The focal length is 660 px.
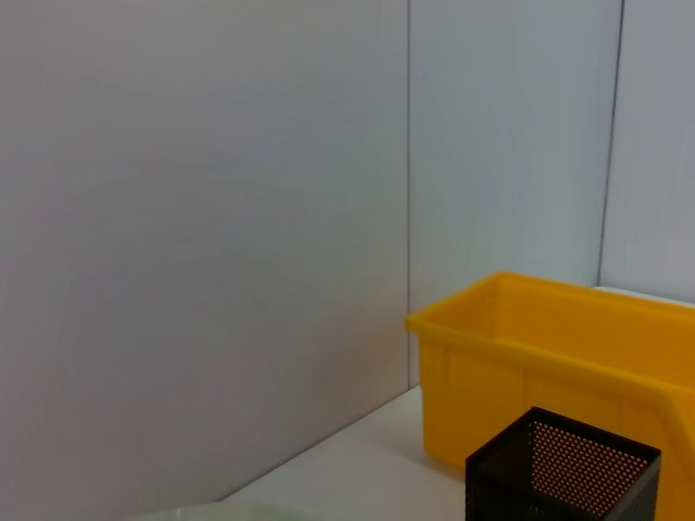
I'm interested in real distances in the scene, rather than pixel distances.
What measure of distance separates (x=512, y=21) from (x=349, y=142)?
0.790ft

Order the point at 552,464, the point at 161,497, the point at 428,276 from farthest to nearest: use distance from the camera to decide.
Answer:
the point at 428,276 > the point at 161,497 > the point at 552,464

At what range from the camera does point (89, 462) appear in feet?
1.33

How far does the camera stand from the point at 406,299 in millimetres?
600

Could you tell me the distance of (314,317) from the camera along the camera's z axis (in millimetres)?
521

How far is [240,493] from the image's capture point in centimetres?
49.1

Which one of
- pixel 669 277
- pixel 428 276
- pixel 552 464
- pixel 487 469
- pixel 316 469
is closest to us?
pixel 487 469

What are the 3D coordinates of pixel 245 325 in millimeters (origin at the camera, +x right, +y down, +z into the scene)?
(-67, 44, 473)

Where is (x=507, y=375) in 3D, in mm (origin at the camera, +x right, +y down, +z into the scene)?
(111, 74, 441)

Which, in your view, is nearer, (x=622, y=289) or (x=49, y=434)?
(x=49, y=434)

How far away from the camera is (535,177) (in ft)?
2.36

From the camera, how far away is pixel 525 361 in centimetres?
42.6

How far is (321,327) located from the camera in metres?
0.53

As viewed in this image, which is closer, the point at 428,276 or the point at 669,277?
the point at 428,276

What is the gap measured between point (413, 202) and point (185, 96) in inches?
9.50

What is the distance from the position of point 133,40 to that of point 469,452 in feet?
1.17

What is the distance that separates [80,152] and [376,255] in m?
0.27

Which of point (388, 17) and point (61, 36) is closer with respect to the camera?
point (61, 36)

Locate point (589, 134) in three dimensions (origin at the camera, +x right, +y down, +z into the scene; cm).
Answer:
(29.4, -15.3, 78.7)

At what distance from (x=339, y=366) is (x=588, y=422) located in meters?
0.21

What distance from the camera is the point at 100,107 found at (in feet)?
1.21

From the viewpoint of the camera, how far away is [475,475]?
328 millimetres

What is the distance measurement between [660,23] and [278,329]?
1.936 feet
